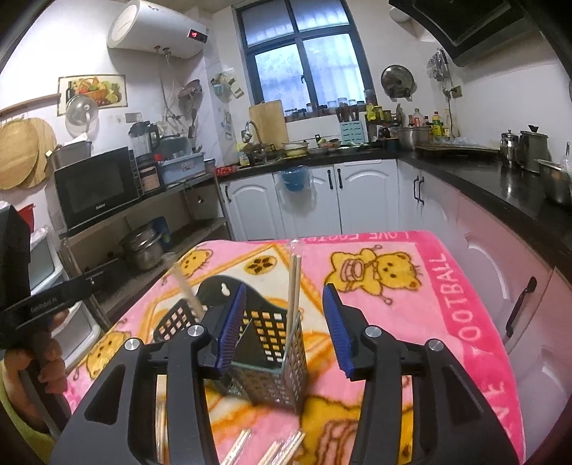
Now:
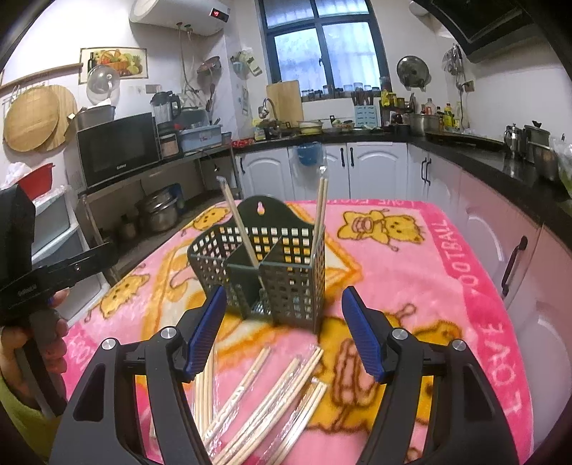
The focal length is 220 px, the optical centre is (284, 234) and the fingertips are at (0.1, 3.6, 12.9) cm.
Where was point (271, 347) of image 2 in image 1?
[251, 429]
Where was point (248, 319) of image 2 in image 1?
[227, 397]
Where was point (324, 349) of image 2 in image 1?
[306, 432]
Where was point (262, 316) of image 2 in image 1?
[240, 396]
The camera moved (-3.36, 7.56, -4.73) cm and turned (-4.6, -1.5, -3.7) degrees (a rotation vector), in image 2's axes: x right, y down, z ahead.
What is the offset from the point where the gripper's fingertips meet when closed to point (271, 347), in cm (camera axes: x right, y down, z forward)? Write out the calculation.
Same point in image 1: (251, 429)
Lens distortion: too large to triangulate
Estimated depth ≈ 25.7 cm
Right of the camera ≈ -1.7 cm
Down from the camera ≈ 14.5 cm
Offset = (right, down, depth) - fingertips = (-1.7, 14.5, 25.7) - (0.1, 3.6, 12.9) = (-1.8, 10.9, 12.8) cm
Would the fingertips close on that exact spot? no
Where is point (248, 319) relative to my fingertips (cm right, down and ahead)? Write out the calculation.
Same point in image 1: (227, 397)
Lens distortion: too large to triangulate
Estimated depth ≈ 30.5 cm
Right of the camera ≈ -5.3 cm
Down from the camera ≈ 12.6 cm
Offset = (right, down, depth) - fingertips = (-5.3, 12.6, 30.5) - (0.1, 3.6, 12.9) = (-5.4, 9.0, 17.6) cm
Would the fingertips close on that exact spot? no
